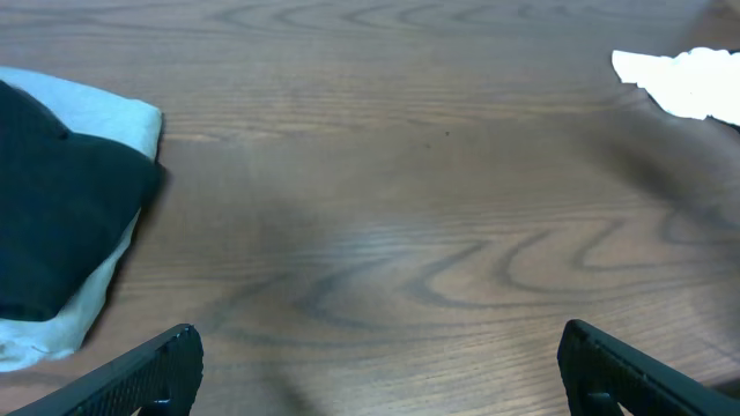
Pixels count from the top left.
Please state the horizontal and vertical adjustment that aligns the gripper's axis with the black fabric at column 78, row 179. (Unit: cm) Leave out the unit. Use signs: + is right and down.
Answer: (-24.5, 4.3)
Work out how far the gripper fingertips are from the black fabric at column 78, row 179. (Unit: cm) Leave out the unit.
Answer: 33.0
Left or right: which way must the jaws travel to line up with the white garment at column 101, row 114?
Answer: left
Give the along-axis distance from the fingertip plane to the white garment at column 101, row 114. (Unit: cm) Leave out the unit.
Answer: 30.7
